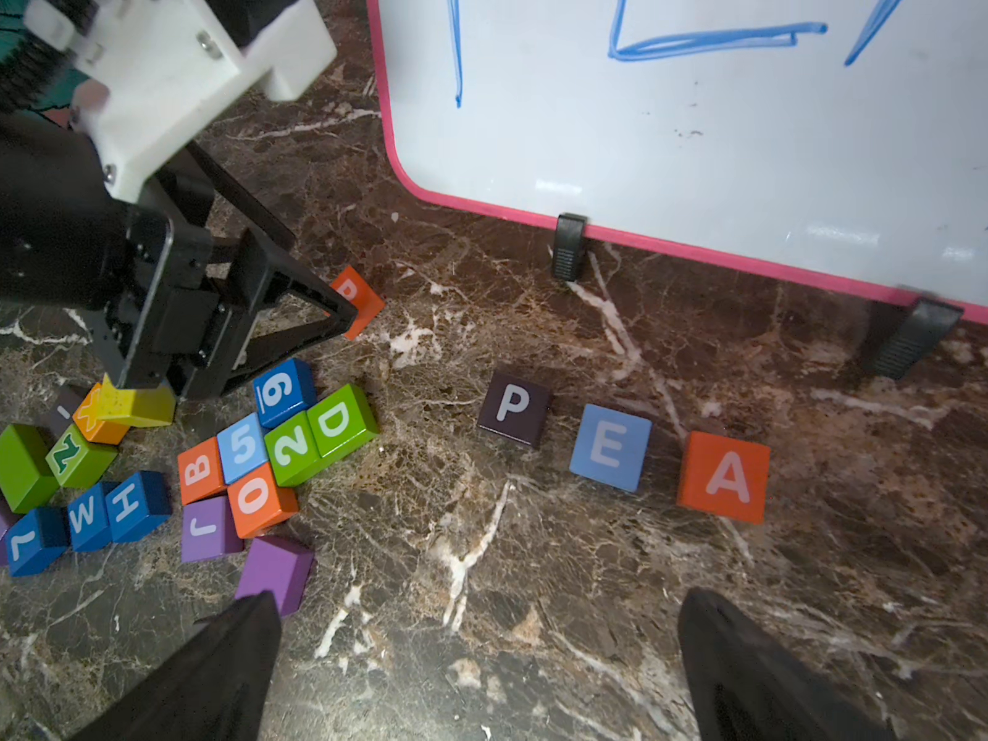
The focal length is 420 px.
How far should I advance the hand so its fingertips are level with the cube at 18,464, in millimetres? Tell me briefly.

Estimated 169 millimeters.

How much do the fingers need to go left or right to get in line with the purple block at 277,567, in millimetres? Tell me briefly.

For the purple block at 277,567: 102 millimeters to the left.

right shift needed to reach the cube at 18,464? Reply YES or NO.

NO

What's the forward offset of the purple block at 277,567 from the fingertips along the tool axis, in millimetres? Answer in a sentence.

I'd say 90 millimeters.

